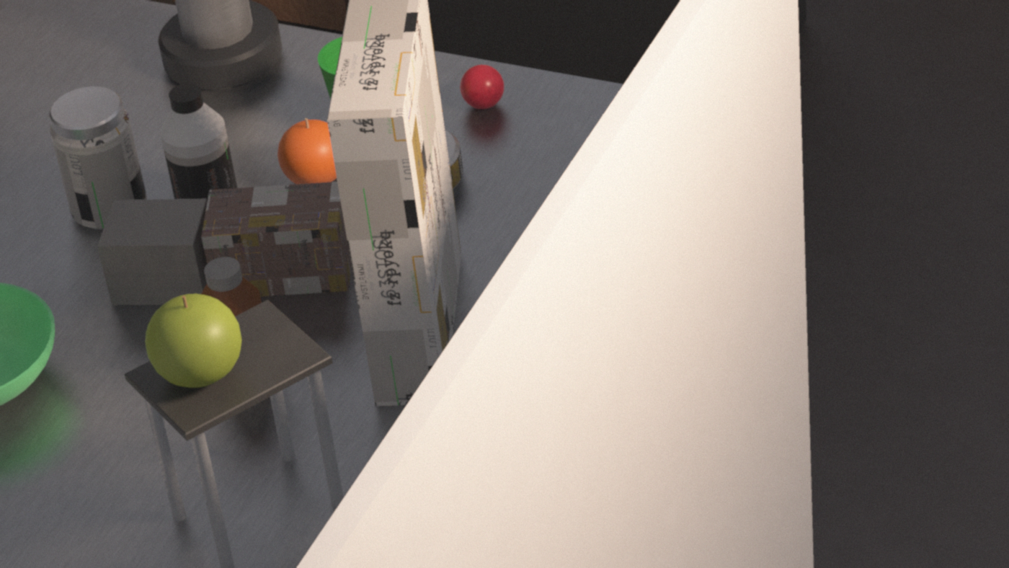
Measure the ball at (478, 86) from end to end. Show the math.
Actual span ≈ 4.2 cm
Endpoints: (460, 86), (504, 86)
Span in the image = 504 - 460 = 44 px
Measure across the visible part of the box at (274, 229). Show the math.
Actual span ≈ 9.7 cm
Endpoints: (272, 186), (279, 295)
Span in the image = √((279 - 272)² + (295 - 186)²) = 109 px
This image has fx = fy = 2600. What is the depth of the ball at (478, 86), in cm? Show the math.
Distance from the camera = focal length × actual span / span in the image = 2600 × 4.2 / 44 = 248.2 cm
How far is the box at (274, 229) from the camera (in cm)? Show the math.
Distance from the camera = focal length × actual span / span in the image = 2600 × 9.7 / 109 = 231.4 cm
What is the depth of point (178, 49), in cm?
259.3
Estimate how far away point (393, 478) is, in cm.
175.7
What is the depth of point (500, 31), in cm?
375.5
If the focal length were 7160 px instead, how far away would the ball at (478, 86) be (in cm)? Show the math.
Distance from the camera = focal length × actual span / span in the image = 7160 × 4.2 / 44 = 683.5 cm
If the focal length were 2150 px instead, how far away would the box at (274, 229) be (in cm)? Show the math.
Distance from the camera = focal length × actual span / span in the image = 2150 × 9.7 / 109 = 191.3 cm
